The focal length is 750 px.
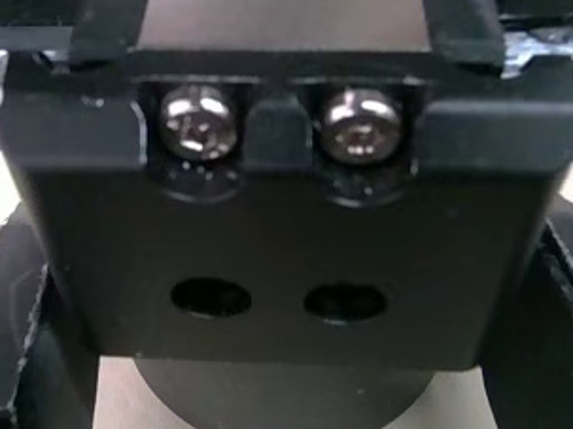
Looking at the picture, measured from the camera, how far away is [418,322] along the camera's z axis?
0.062m

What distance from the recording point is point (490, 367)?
0.268 feet

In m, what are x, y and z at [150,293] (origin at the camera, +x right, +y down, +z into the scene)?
(-0.011, 0.006, 0.061)

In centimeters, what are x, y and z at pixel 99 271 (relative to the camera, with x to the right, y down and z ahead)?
(-1.5, 0.4, 5.9)

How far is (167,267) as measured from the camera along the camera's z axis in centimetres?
5.8

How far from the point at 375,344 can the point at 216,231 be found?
0.018 metres

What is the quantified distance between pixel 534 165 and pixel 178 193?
0.025m

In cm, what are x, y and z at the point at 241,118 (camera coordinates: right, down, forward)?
(-0.3, -0.7, 5.3)

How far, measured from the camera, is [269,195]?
0.054 meters

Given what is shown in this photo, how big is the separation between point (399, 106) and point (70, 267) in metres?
0.028

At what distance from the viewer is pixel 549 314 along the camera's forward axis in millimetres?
71

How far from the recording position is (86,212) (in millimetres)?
54

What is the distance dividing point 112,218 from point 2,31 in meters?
0.018

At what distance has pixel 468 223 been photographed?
5.6 centimetres

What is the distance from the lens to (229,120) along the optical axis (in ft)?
0.168

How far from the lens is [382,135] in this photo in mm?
52

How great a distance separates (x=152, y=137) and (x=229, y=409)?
43 millimetres
